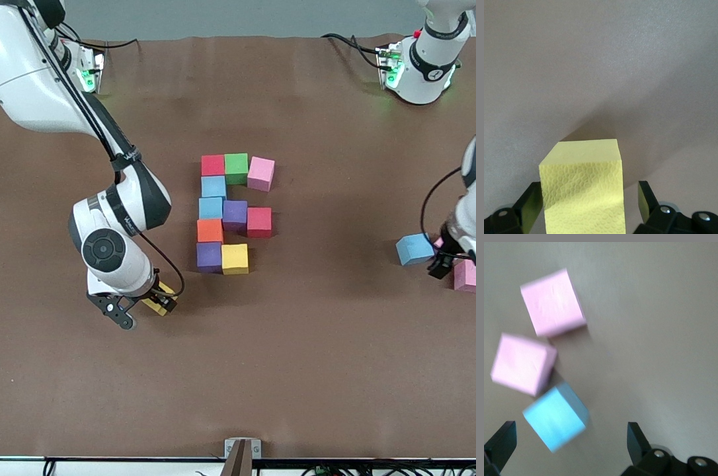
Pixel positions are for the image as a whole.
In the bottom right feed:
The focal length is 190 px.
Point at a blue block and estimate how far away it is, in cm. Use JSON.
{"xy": [555, 418], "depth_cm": 24.5}
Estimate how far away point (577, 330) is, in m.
0.291
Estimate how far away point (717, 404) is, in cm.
28.1
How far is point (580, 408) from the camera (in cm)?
27.4
